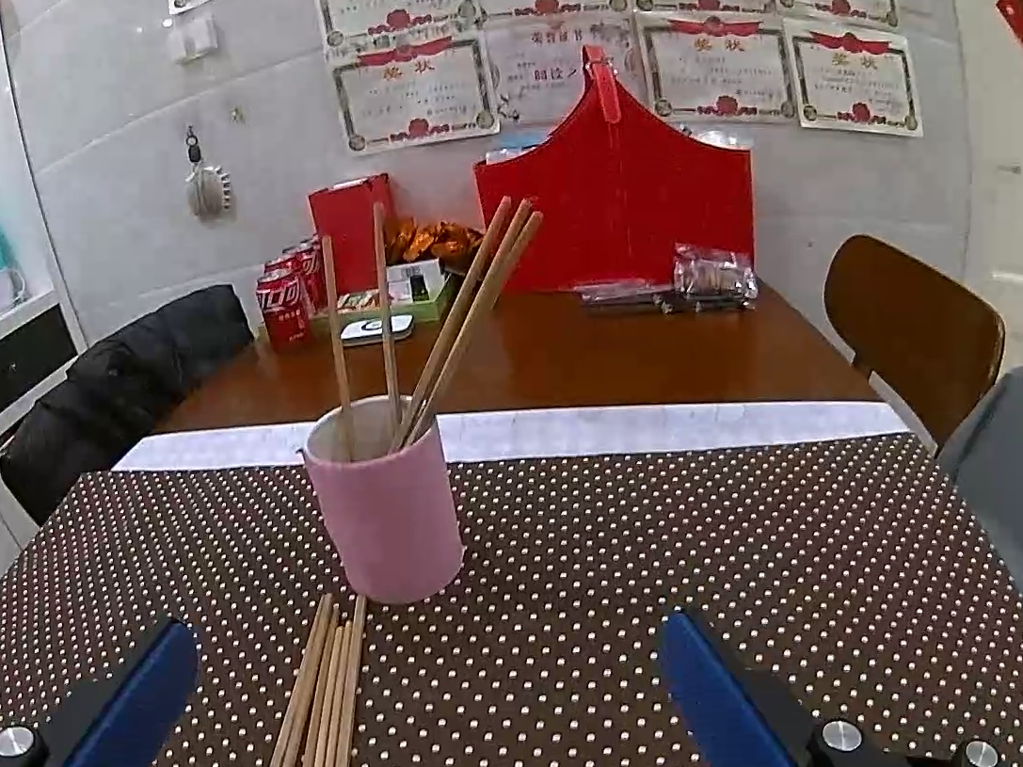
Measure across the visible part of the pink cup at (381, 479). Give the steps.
Actual size ≈ 13.3 cm
Opposite edges: (359, 401), (416, 602)
Apparent size = sqrt((416 - 359)^2 + (602 - 401)^2) = 209 px
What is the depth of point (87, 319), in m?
1.284
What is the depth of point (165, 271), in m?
1.168
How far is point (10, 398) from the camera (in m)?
1.093
